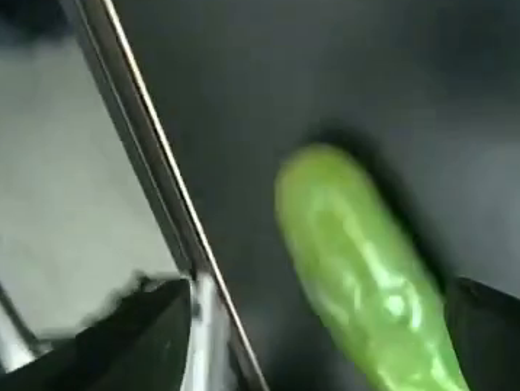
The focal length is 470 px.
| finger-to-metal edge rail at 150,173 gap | 16 centimeters |
